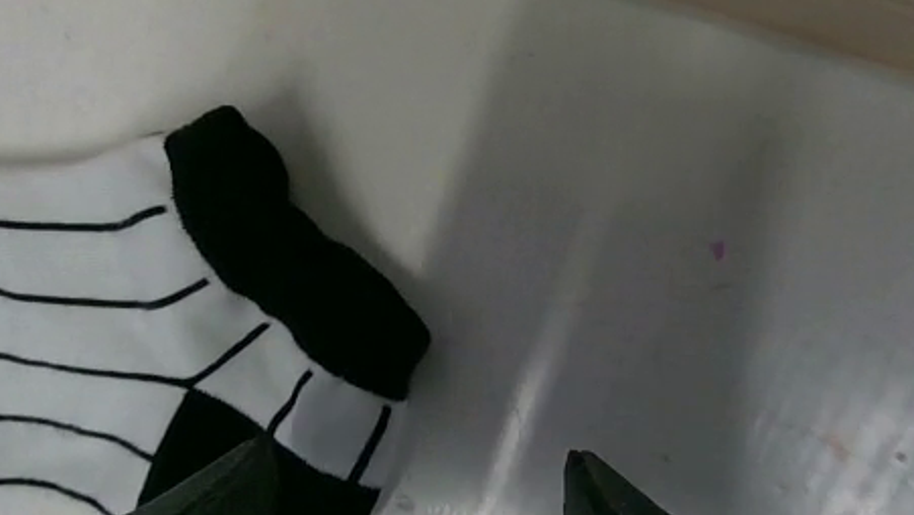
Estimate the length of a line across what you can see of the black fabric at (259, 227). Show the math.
Actual span ≈ 6.6 cm
Edge pixels: (177, 131), (404, 396)
Span in the image = √((404 - 177)² + (396 - 131)²) = 349 px
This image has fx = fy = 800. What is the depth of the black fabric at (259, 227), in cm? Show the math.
Distance = focal length · actual span / span in the image = 800 · 6.6 / 349 = 15.1 cm
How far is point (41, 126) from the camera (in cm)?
17.6
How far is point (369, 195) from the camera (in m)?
0.16
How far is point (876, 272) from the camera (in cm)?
13.4
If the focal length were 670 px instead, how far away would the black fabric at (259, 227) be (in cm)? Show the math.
Distance = focal length · actual span / span in the image = 670 · 6.6 / 349 = 12.7 cm
